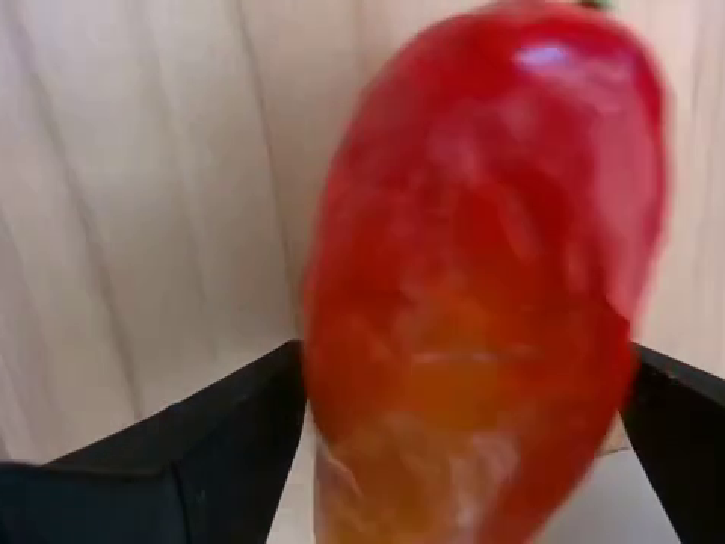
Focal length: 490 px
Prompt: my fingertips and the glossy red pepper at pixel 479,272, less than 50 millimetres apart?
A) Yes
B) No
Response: A

